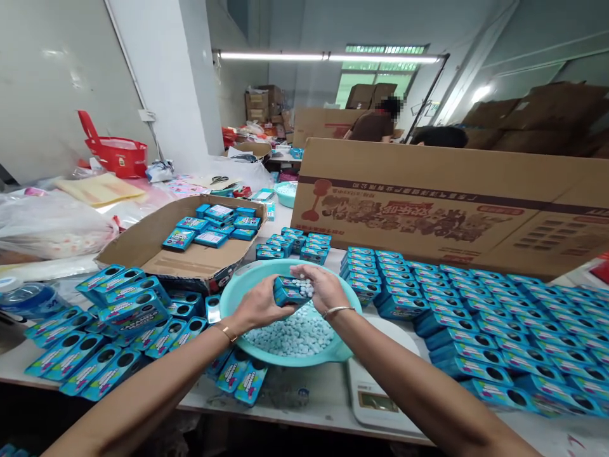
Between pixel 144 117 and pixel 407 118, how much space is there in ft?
23.28

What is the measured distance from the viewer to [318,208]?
2.366 ft

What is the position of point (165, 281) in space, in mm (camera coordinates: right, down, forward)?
(-315, 160, 412)

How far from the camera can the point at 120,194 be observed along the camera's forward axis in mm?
801

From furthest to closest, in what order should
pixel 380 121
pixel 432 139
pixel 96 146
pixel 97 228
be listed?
1. pixel 380 121
2. pixel 432 139
3. pixel 96 146
4. pixel 97 228

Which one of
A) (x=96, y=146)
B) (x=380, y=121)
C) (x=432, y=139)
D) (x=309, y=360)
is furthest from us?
(x=380, y=121)

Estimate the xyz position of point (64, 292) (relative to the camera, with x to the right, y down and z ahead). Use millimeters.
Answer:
(-665, 239, 462)

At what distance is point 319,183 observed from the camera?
65.5 cm

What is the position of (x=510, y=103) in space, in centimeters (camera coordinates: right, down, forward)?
(253.9, -206.6, 289.9)

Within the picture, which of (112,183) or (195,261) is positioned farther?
(112,183)

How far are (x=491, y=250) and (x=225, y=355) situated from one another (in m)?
0.91

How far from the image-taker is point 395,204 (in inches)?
26.83

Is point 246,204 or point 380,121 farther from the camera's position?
point 380,121

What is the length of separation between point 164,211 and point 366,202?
0.73 meters

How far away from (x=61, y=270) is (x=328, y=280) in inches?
29.43

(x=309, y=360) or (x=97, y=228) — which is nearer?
(x=309, y=360)

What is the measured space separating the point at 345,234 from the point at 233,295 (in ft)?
1.64

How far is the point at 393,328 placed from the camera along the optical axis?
1.655ft

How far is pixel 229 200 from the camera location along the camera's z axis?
2.887 ft

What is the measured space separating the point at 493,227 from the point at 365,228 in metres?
0.37

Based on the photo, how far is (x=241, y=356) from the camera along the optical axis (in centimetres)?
34.5

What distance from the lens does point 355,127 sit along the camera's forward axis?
2113 mm

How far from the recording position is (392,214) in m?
0.71
